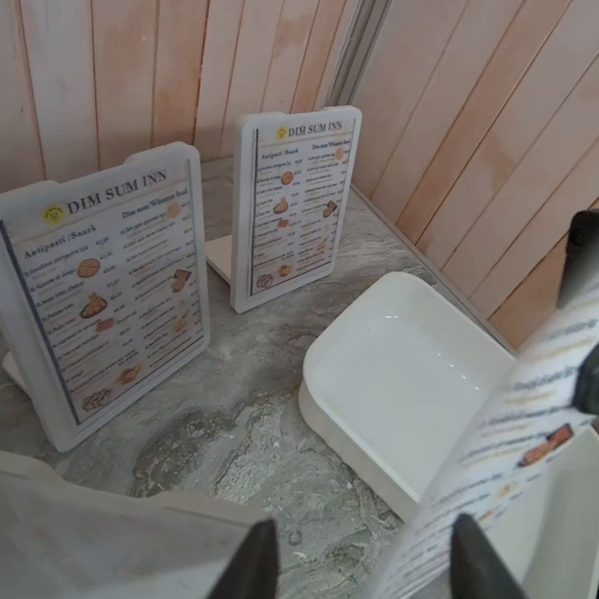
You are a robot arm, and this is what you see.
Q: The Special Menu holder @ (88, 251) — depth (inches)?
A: 12.6 in
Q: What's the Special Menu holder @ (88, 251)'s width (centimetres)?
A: 16.1 cm
